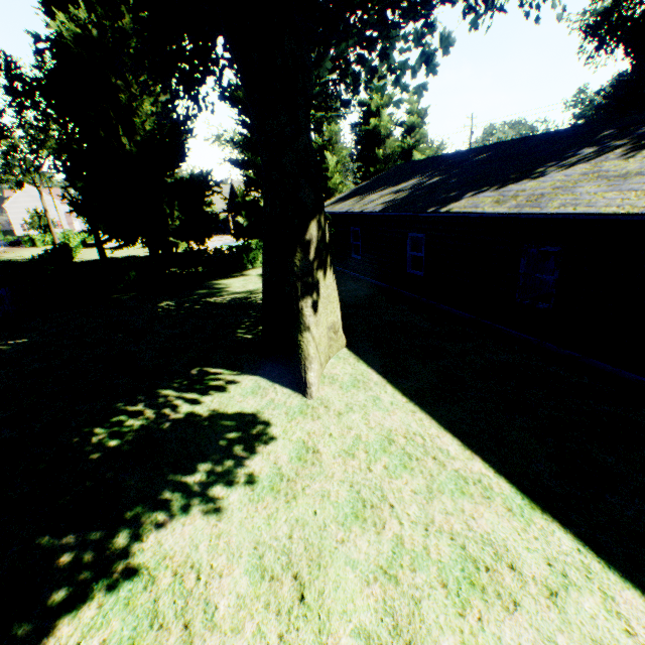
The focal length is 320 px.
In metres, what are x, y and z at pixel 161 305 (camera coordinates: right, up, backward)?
(-7.77, 0.80, -15.59)

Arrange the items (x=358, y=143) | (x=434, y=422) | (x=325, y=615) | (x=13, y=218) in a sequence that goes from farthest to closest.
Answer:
(x=13, y=218), (x=358, y=143), (x=434, y=422), (x=325, y=615)

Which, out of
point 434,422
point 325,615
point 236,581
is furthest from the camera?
point 434,422

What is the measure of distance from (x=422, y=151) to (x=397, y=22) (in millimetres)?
23350

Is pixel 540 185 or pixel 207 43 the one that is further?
pixel 207 43

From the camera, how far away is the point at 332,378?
8.09 meters

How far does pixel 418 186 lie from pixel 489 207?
5529 mm

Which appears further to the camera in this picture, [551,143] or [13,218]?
[13,218]

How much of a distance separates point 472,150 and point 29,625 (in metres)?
18.9

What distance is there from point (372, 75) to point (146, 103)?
56.1 ft

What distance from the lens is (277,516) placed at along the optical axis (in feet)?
15.3

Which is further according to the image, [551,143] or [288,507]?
[551,143]

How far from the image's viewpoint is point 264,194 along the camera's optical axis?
7.86 meters

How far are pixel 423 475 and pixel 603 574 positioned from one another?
7.20 feet

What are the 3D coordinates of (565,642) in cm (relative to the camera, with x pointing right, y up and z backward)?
(237, -312, -315)

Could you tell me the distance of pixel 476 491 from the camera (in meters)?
4.78

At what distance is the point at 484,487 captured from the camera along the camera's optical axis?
483 cm

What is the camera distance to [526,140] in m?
12.4

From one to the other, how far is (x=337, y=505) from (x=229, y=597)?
1.71 meters

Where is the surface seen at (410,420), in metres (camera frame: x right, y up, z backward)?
(1.74, -1.94, -6.36)

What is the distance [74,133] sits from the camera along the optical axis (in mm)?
24391

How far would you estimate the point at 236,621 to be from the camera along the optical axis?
3520 mm

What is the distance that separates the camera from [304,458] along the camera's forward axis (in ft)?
18.6
